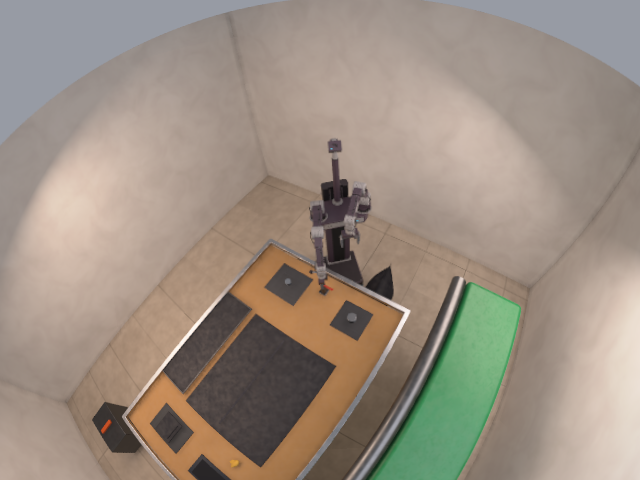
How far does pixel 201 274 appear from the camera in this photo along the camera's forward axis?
3379 mm

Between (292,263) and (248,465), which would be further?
(292,263)

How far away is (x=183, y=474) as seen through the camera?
4.231 ft

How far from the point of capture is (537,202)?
202.0 cm

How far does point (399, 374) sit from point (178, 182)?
11.279ft

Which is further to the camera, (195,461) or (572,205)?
(572,205)

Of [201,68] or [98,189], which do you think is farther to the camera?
[201,68]

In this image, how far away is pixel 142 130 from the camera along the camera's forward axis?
2294 millimetres

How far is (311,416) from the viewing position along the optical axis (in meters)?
1.606

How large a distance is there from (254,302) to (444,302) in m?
1.524

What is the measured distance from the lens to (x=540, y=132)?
158.1cm

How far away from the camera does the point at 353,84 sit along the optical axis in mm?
2392

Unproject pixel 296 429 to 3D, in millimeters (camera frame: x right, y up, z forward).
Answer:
(-166, -1342, 1551)

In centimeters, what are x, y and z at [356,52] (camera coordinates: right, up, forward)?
(34.8, 179.0, 209.0)

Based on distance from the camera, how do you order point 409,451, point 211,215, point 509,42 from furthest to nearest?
point 211,215 → point 509,42 → point 409,451

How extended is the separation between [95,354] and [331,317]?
3.448 metres

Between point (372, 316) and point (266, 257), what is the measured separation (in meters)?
1.119

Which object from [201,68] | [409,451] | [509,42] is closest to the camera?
[409,451]

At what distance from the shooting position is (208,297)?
3.157m

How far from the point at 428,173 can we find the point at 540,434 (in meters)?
2.725

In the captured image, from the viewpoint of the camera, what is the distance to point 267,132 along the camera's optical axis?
3708 mm

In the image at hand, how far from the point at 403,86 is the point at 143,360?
4.273 metres

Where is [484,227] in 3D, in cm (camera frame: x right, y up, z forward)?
(190.4, 14.5, 267.8)
